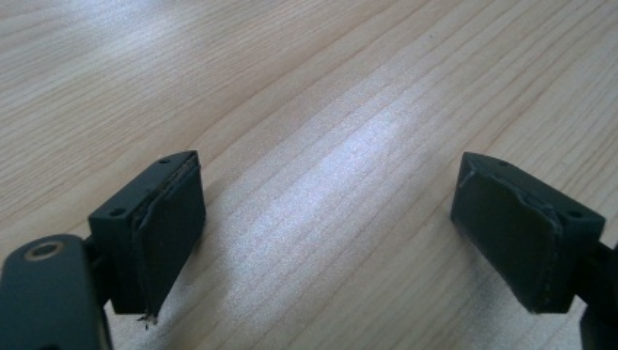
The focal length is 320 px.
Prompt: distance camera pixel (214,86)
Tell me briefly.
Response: From the lens, pixel (214,86) is about 12.5 cm away.

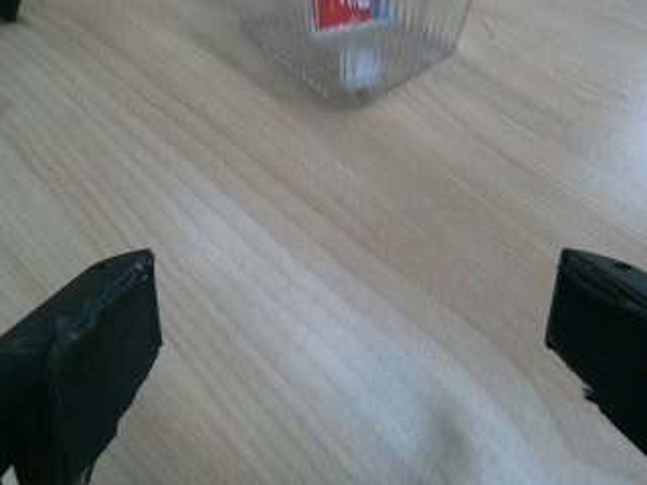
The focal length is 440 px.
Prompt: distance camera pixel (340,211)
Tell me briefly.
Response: From the lens, pixel (340,211) is about 18.4 cm away.

